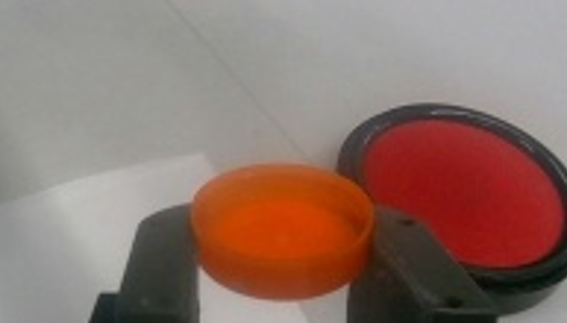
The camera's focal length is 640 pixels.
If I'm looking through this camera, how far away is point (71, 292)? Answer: 5.9 in
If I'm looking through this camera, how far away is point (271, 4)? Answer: 10.1 in
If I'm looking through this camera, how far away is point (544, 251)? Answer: 6.6 in
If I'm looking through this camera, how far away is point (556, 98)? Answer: 9.4 in
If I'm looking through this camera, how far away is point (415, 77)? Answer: 9.2 in
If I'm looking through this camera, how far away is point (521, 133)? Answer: 7.8 in
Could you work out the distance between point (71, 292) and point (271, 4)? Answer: 5.8 in
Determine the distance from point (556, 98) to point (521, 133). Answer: 2.0 in
